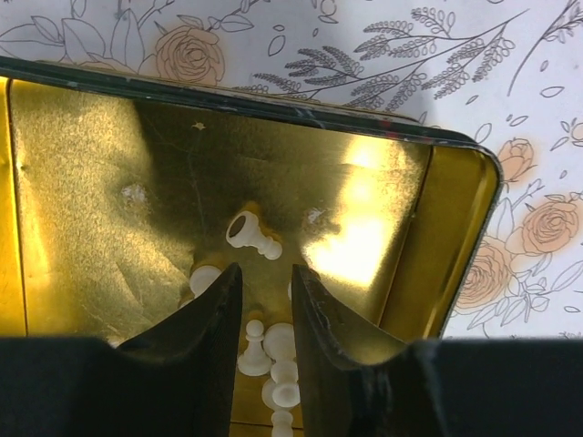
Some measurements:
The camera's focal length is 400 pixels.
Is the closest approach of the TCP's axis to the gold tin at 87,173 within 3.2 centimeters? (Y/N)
N.
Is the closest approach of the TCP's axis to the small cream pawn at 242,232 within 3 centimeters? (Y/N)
Y.
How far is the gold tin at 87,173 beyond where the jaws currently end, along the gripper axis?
1.5 inches.
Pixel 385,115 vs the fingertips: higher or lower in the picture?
Higher.
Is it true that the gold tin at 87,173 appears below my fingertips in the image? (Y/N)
N.
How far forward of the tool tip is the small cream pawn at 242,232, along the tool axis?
0.9 inches.
